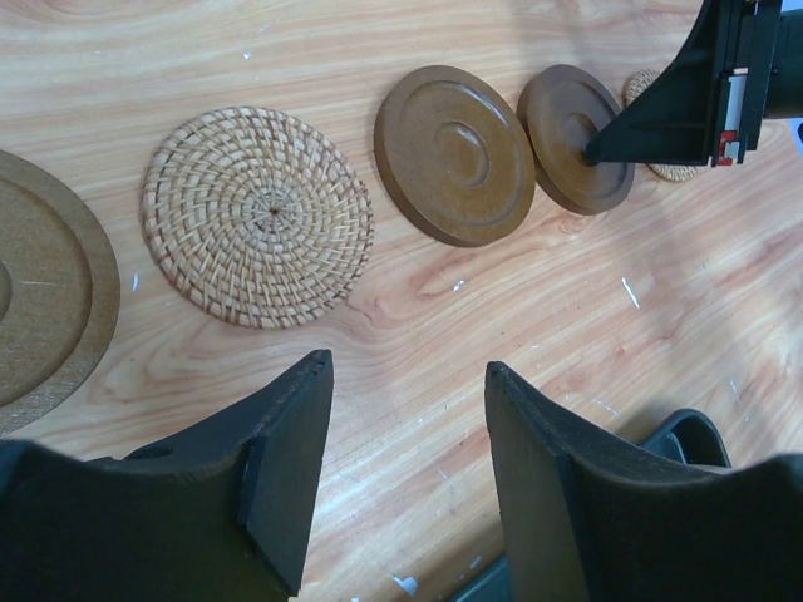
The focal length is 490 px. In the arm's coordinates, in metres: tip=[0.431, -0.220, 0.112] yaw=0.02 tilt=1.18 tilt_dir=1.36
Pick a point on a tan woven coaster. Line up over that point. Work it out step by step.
Tan woven coaster: at (257, 216)
Where the gripper would land: (310, 386)
Offset right in the picture ~ -0.033 m
Offset up in the picture ~ 0.076 m
Picture right, in the arm's axes = (cos(yaw), sin(yaw)) = (cos(0.02), sin(0.02)) = (1.000, 0.020)
Picture up, in the arm's axes = (-sin(yaw), cos(yaw)) = (-0.020, 1.000)
Move = offset right * picture right + offset up * picture up = -0.033 * (1.000, 0.020) + 0.076 * (-0.020, 1.000) = (-0.035, 0.075) m
Goal = tip + move = (0.431, -0.220) + (-0.035, 0.075) = (0.396, -0.145) m
Distance to move = sqrt((-0.035)**2 + 0.075**2) = 0.083 m
Lined up before the move (within 0.02 m)? 0.083 >= 0.02, so no
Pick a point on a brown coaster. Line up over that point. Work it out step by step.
Brown coaster: at (453, 151)
Where the gripper would land: (310, 386)
Offset right in the picture ~ 0.073 m
Offset up in the picture ~ 0.140 m
Picture right, in the arm's axes = (cos(yaw), sin(yaw)) = (cos(0.02), sin(0.02)) = (1.000, 0.020)
Picture up, in the arm's axes = (-sin(yaw), cos(yaw)) = (-0.020, 1.000)
Move = offset right * picture right + offset up * picture up = 0.073 * (1.000, 0.020) + 0.140 * (-0.020, 1.000) = (0.070, 0.141) m
Goal = tip + move = (0.431, -0.220) + (0.070, 0.141) = (0.501, -0.079) m
Distance to move = sqrt(0.070**2 + 0.141**2) = 0.157 m
Lined up before the move (within 0.02 m)? 0.157 >= 0.02, so no
